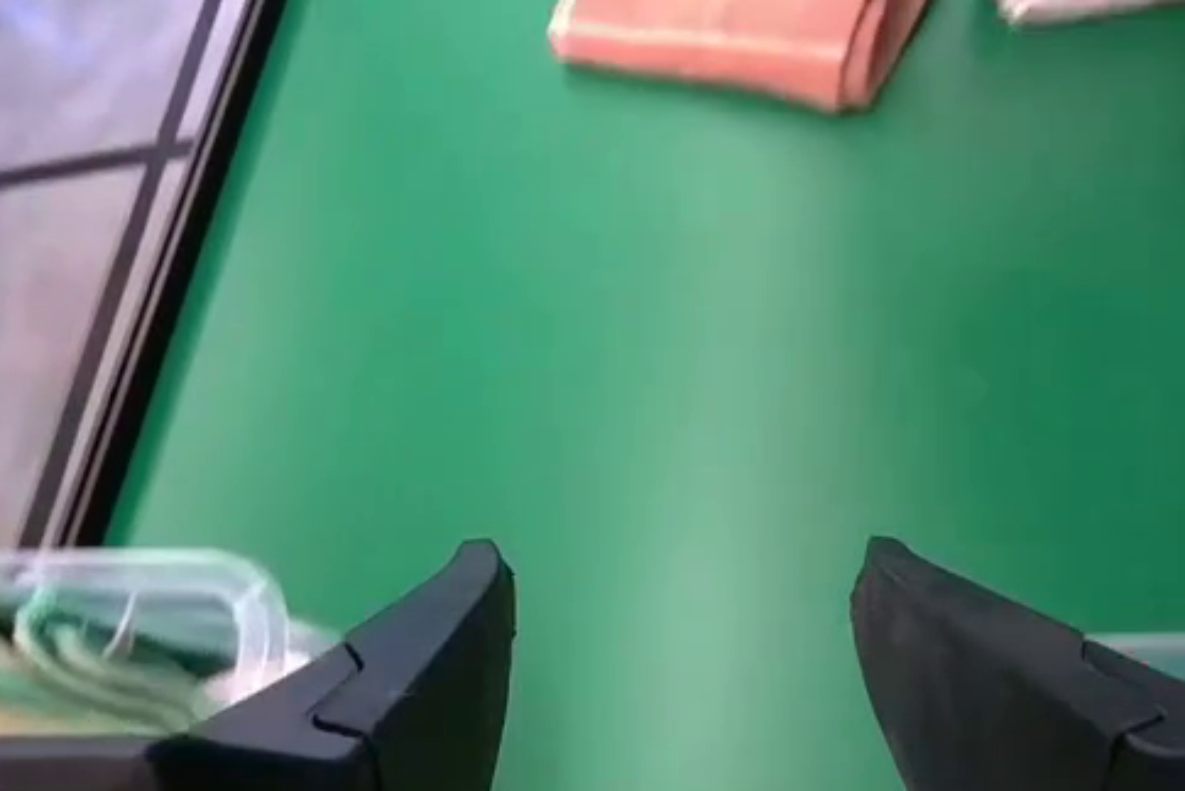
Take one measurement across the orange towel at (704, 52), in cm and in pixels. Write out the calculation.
Physical size ≈ 20.2 cm
Endpoints: (554, 52), (899, 52)
Apparent size = 899 - 554 = 345 px
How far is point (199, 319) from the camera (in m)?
0.534
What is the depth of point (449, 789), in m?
0.077
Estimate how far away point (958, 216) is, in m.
0.380
